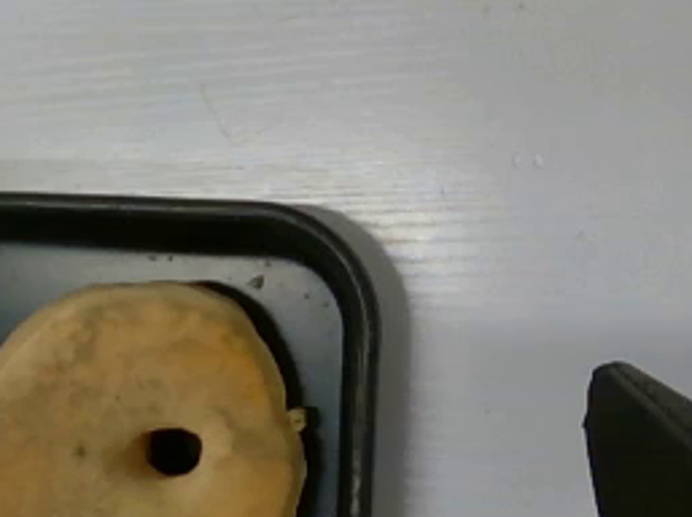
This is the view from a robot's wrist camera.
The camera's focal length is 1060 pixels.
Prompt: What distance is the bagel at (135, 475) from the camera at? A rough figure will do. Write numbers in words.
Response: twelve inches

Prompt: Compute the depth of the spot at pixel (12, 340) in camera coordinates. A rough figure will do. Write numbers in words.
Response: twelve inches

Prompt: I want to know how far the spot at pixel (486, 467) is from the camera. A rough figure will do. Write numbers in words.
Response: twelve inches

Prompt: how far the spot at pixel (437, 157) from the bagel at (135, 475)
A rough figure will do. Write numbers in words.
Response: five inches

Prompt: How far would I have to move to get from the spot at pixel (486, 467) to the spot at pixel (195, 273) in a straight line? A rough figure will do. Write numbers in words.
Response: four inches

